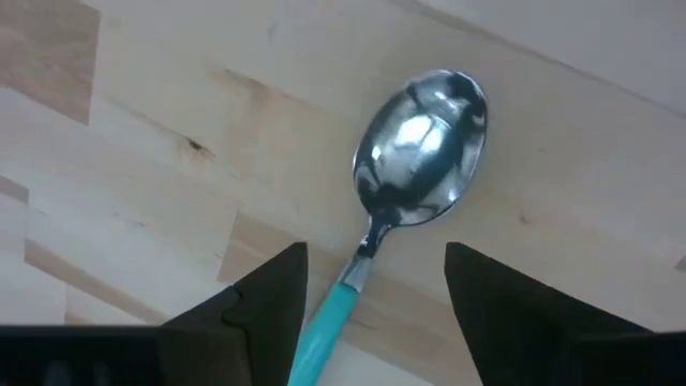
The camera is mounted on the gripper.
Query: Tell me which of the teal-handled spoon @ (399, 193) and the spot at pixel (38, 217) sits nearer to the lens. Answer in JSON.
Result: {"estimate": "teal-handled spoon @ (399, 193)"}
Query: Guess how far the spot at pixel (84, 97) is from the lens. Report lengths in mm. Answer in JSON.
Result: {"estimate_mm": 141}
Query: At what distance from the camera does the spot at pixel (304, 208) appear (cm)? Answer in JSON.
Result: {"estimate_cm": 13.7}
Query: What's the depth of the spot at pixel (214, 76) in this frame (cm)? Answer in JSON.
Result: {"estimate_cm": 12.8}
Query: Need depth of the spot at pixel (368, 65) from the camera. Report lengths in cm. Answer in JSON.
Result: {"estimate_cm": 11.7}
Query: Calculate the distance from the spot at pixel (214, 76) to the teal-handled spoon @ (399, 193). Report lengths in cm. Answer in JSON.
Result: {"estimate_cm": 7.9}
